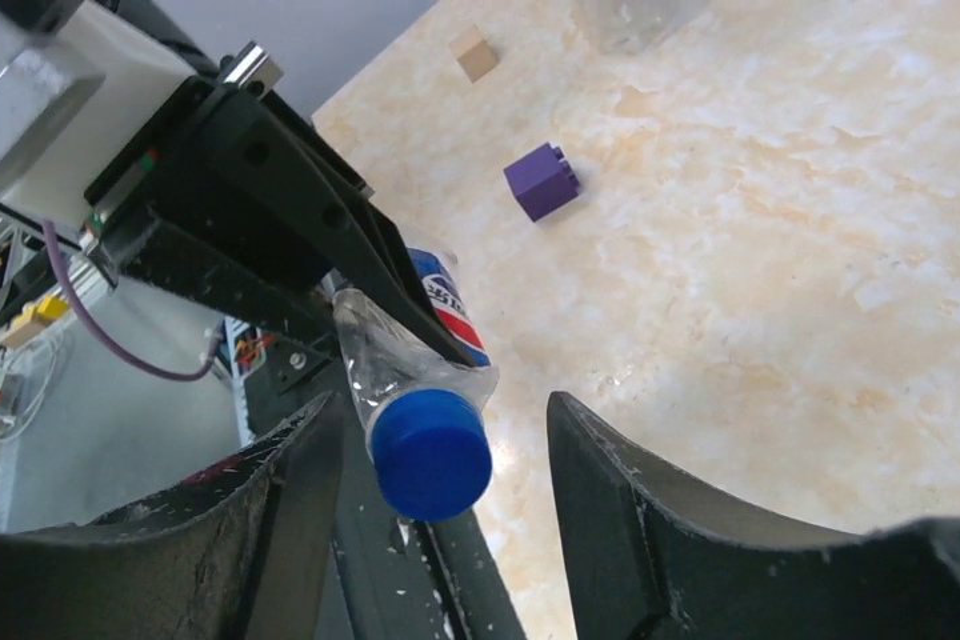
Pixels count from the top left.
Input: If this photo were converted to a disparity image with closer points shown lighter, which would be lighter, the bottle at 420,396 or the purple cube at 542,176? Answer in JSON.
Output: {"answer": "the bottle"}
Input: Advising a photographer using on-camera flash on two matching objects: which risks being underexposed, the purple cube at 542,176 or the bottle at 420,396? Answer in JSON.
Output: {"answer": "the purple cube"}
